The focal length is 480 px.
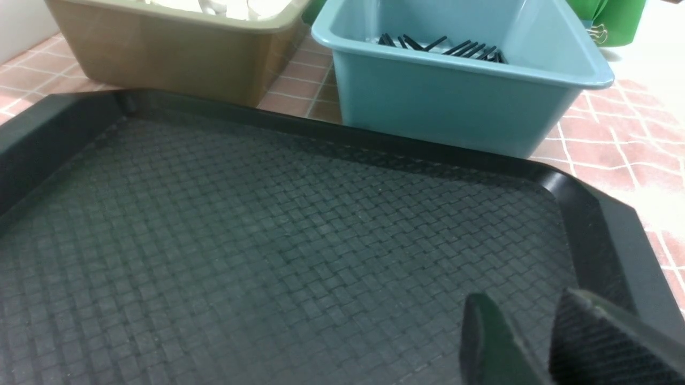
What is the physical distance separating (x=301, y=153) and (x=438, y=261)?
0.489ft

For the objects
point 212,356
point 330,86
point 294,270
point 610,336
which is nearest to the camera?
point 610,336

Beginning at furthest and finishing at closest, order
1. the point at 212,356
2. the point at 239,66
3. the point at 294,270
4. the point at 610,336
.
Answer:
the point at 239,66
the point at 294,270
the point at 212,356
the point at 610,336

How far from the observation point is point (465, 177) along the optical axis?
0.387m

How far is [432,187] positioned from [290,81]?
0.212m

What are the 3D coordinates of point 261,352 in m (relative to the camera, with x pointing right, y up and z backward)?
(-0.045, -0.076, -0.245)

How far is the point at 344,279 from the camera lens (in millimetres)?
289

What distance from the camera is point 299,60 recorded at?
1.762ft

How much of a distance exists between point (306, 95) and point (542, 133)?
0.725 ft

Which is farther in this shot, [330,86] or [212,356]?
[330,86]

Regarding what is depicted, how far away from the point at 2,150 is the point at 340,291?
0.225m

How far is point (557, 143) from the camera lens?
1.498 ft

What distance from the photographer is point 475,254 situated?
316 millimetres

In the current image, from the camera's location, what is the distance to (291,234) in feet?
1.034

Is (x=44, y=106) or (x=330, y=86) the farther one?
(x=330, y=86)

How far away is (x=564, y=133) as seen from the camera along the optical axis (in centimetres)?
47.3

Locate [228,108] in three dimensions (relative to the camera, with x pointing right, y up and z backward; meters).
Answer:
(-0.106, 0.079, -0.416)

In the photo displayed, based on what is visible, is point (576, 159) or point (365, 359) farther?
point (576, 159)

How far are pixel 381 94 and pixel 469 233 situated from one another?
0.134 metres

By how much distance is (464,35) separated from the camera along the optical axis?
1.974 ft

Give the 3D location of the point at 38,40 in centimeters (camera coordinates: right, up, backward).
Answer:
(-32.3, 16.6, -50.0)

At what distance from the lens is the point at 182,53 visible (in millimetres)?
397

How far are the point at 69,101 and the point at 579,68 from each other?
0.388 m
